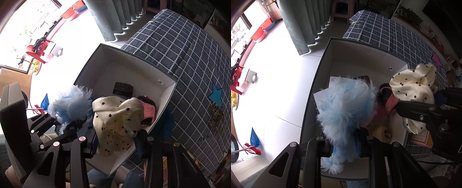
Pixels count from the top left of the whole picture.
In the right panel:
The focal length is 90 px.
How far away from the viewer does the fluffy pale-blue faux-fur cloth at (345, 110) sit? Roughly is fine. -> Close to 7 cm.
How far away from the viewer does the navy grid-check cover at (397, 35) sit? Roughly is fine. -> Close to 31 cm.
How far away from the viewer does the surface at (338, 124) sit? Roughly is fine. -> Close to 7 cm.
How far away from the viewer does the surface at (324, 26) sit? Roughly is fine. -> Close to 89 cm.
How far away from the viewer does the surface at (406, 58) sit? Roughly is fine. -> Close to 29 cm.
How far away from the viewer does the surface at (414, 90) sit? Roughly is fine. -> Close to 7 cm.
